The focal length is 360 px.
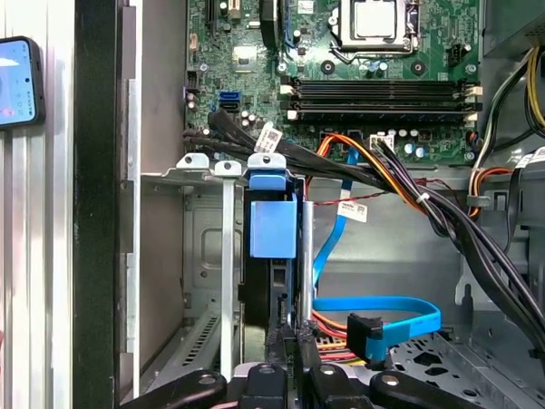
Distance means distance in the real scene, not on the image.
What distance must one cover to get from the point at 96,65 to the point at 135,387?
14.1 centimetres

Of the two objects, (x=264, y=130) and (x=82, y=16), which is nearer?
(x=82, y=16)

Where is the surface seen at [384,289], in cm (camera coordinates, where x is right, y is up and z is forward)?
(10.0, -7.6, 31.9)

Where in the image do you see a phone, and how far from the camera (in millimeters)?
[10,82], 313 millimeters

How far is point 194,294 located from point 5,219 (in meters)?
0.193

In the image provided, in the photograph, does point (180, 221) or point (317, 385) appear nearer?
point (317, 385)

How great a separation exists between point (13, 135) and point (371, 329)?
0.356m

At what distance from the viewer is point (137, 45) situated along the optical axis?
0.506ft

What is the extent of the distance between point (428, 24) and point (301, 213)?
0.748 ft

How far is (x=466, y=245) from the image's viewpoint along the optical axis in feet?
0.717

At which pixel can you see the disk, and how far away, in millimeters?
(273, 255), 165 millimeters

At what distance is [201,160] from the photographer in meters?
0.164

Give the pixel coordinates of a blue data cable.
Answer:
(378, 317)

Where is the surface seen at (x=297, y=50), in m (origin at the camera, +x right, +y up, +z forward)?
(0.021, 0.129, 0.300)

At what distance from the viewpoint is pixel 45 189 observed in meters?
0.329

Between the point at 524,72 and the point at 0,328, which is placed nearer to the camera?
the point at 524,72

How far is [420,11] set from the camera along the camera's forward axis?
11.71 inches

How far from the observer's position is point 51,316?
331 millimetres

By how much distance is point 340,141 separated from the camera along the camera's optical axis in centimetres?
27.2

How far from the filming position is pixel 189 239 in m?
0.318
